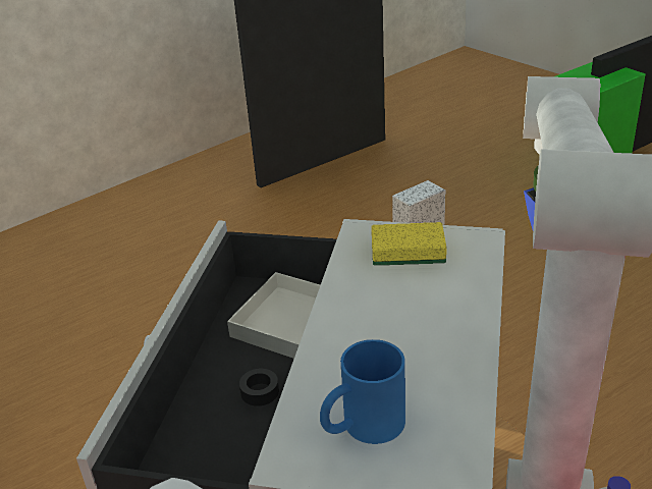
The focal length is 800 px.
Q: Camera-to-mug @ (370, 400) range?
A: 79.6cm.
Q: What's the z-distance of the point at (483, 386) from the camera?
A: 89.1cm.
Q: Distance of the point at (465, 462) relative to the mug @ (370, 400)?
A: 11.5cm.
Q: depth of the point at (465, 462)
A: 80.4cm.
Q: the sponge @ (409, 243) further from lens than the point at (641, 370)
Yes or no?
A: No.
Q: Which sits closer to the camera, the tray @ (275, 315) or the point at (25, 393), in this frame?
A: The tray @ (275, 315).
